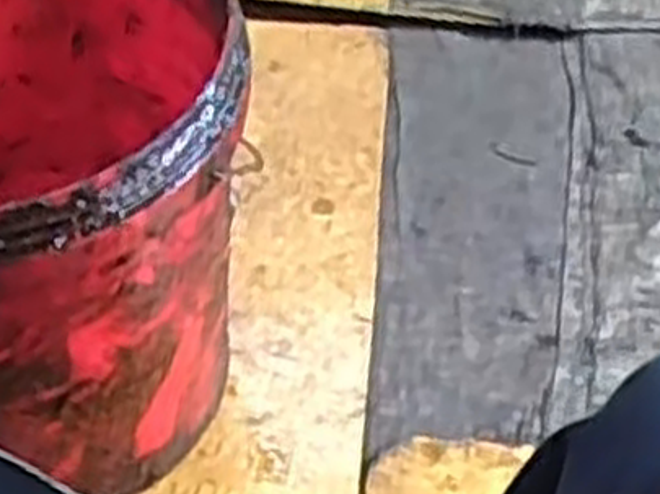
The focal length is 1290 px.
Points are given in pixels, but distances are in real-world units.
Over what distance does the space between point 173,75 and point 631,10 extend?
46.2 centimetres

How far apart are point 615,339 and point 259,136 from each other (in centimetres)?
32.9

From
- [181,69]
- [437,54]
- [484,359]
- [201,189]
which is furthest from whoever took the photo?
[437,54]

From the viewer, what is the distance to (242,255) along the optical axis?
3.218 ft

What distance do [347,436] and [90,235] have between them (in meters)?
0.317

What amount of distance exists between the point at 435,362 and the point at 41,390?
1.015 feet

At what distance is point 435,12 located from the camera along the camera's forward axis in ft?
3.623

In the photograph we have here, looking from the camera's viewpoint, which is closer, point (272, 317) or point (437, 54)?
point (272, 317)

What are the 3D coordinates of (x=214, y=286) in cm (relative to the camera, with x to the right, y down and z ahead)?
(-7.2, 2.4, 80.2)

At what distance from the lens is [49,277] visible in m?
0.662

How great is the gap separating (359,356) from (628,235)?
235 millimetres

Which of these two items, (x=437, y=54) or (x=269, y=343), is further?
(x=437, y=54)

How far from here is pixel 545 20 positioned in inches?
43.17

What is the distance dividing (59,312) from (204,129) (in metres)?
0.127

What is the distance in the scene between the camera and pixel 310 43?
3.598 feet

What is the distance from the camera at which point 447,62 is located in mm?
1099

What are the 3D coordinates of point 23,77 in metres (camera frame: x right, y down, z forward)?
(-0.218, -0.121, 0.910)

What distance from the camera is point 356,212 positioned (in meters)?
1.018

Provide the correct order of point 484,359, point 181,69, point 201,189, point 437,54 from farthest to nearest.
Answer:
point 437,54 > point 484,359 > point 181,69 > point 201,189

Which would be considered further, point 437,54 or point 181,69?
point 437,54

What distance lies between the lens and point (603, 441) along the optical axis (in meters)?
0.424

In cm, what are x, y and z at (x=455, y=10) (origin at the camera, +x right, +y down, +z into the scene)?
(10.8, -20.3, 110.5)

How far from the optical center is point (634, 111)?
3.466 feet
